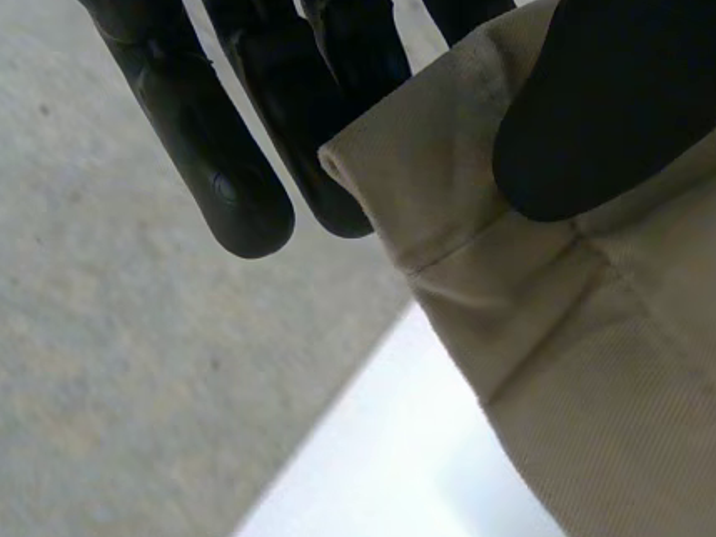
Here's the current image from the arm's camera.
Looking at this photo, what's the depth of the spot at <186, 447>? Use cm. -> about 53.9 cm
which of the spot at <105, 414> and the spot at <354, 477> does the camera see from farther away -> the spot at <105, 414>
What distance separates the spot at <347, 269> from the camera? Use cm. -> about 56.6 cm
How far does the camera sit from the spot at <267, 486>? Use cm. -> about 55.7 cm
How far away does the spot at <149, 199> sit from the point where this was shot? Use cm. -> about 52.2 cm
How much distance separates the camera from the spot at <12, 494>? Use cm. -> about 51.0 cm
